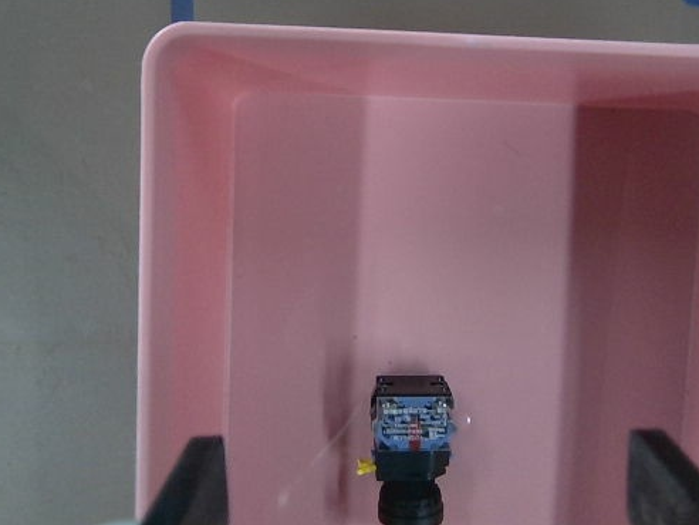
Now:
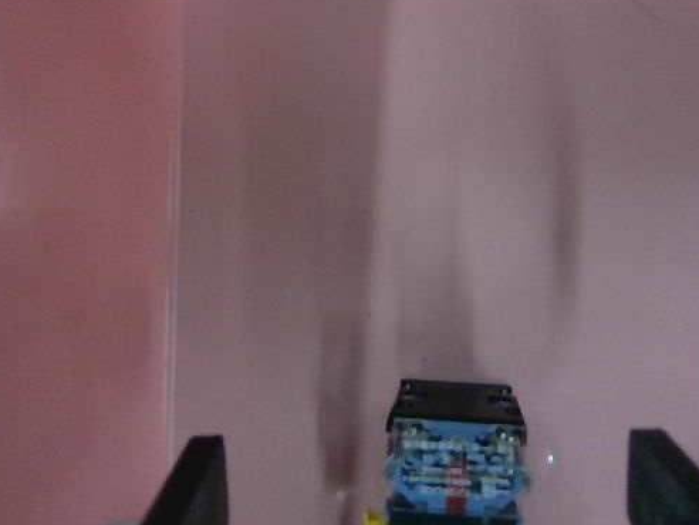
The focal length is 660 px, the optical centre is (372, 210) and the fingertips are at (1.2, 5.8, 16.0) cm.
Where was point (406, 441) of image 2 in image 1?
[384, 410]
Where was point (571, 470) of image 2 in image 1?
[480, 423]
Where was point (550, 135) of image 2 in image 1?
[460, 225]
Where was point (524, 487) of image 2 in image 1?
[453, 432]
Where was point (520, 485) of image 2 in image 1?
[451, 431]
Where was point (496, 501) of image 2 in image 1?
[437, 441]
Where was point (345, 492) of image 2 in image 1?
[342, 451]
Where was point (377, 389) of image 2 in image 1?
[361, 383]
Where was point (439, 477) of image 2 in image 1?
[404, 429]
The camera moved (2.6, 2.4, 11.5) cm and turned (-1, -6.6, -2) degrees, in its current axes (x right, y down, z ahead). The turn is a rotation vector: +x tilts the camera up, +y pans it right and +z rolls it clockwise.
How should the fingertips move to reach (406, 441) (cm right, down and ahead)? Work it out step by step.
Match in image 1: (384, 410)
Lens distortion: small
Without the rotation = (384, 410) rotated by (1, 6.6, 2) degrees = (453, 401)
Shift in x = 453 - 406 = 47 px
Pixels from centre = 453 - 372 = 81 px
Depth = (focal length × move right - pixels from centre × move ahead) / shift = (660 × 2.6 - 81 × 11.5) / 47 = (1716 - 931.5) / 47 = 784.5 / 47 = 16.7 cm
Right of the camera = (x - centre x) × depth / focal length = (406 - 372) × 16.7 / 660 = 0.9 cm
Down from the camera = (y - centre y) × depth / focal length = (441 - 210) × 16.7 / 660 = 5.8 cm
Offset = (right, down, depth) - fingertips = (0.9, 5.8, 16.7) - (1.2, 5.8, 16.0) = (-0.3, 0.0, 0.7) cm
Between the fingers? maybe
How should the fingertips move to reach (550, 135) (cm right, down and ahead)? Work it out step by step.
Match in image 1: (460, 225)
Lens distortion: small
Without the rotation = (460, 225) rotated by (1, 6.6, 2) degrees = (538, 218)
Shift in y = 218 - 135 = 83 px
Pixels from centre = 218 - 210 = 8 px
Depth = (focal length × move down - pixels from centre × move ahead) / shift = (660 × 2.4 - 8 × 11.5) / 83 = (1584 - 92) / 83 = 1492 / 83 = 18.0 cm
Right of the camera = (x - centre x) × depth / focal length = (550 - 372) × 18.0 / 660 = 4.9 cm
Down from the camera = (y - centre y) × depth / focal length = (135 - 210) × 18.0 / 660 = -2.0 cm
Offset = (right, down, depth) - fingertips = (4.9, -2.0, 18.0) - (1.2, 5.8, 16.0) = (3.7, -7.8, 2.0) cm
Between the fingers? no
